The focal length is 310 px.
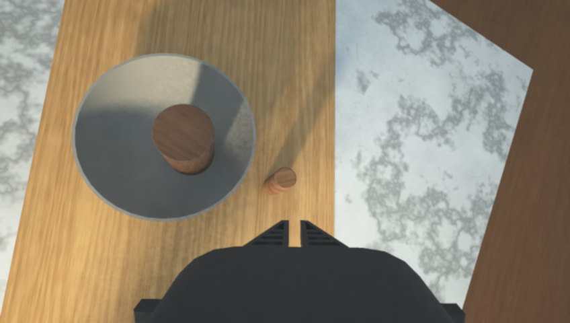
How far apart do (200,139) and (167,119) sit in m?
0.034

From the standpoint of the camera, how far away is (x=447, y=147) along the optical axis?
447 mm

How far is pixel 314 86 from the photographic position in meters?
0.416

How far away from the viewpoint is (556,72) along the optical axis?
5.598 ft

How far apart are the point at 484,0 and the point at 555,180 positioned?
1.031 meters

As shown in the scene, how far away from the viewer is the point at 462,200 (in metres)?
0.436

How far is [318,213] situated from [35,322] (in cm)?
31.4

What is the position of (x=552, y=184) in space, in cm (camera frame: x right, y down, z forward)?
(135.8, 11.8, 155.2)

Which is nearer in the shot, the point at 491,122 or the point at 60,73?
the point at 60,73

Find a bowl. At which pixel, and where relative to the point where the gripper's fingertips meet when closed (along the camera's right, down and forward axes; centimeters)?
[130, 147], offset (-17.9, -5.2, 17.6)

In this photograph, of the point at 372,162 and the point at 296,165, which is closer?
the point at 296,165

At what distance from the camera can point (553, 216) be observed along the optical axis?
4.977 ft

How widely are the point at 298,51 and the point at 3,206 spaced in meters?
0.381

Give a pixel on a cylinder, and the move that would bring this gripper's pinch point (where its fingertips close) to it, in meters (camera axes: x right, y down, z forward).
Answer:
(279, 181), offset (-0.010, -0.017, 0.131)

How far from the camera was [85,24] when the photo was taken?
36.3cm

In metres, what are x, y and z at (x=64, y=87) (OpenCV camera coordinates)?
(-0.250, -0.084, 0.345)

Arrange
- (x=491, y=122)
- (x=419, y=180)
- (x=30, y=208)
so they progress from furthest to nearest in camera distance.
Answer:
(x=491, y=122) > (x=419, y=180) > (x=30, y=208)

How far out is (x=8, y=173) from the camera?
31.9 centimetres

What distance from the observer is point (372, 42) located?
452 mm
